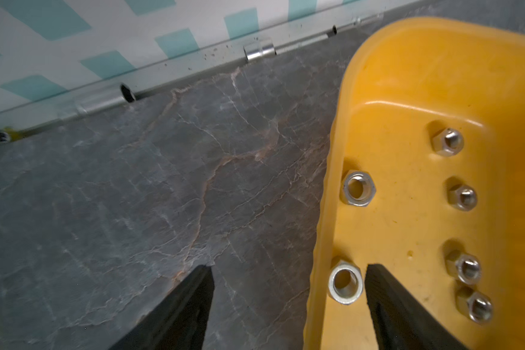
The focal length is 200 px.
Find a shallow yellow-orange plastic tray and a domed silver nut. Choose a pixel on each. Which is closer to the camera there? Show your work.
Shallow yellow-orange plastic tray: pixel (435, 74), depth ≈ 13.8 cm
Domed silver nut: pixel (447, 141), depth ≈ 16.1 cm
Compare the depths: 13.8 < 16.1
Closer: shallow yellow-orange plastic tray
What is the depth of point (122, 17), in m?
0.148
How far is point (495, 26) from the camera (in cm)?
18.5
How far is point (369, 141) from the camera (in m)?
0.162
